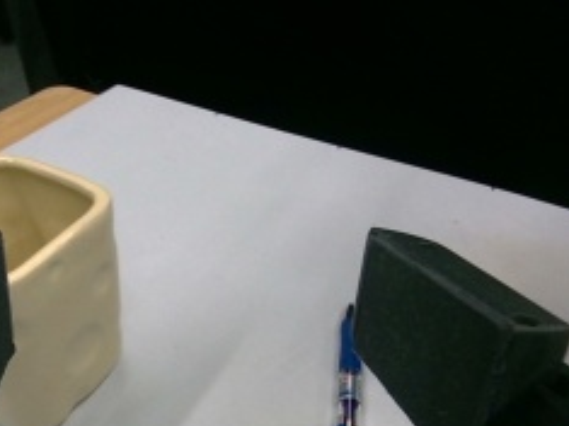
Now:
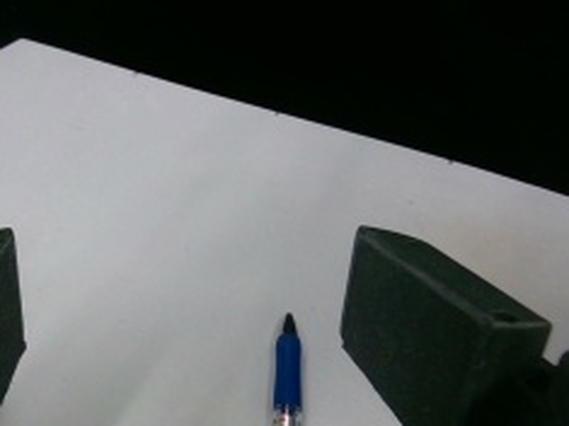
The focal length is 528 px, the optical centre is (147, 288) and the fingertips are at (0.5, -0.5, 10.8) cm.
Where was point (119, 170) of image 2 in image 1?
[206, 194]
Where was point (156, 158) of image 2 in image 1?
[236, 184]
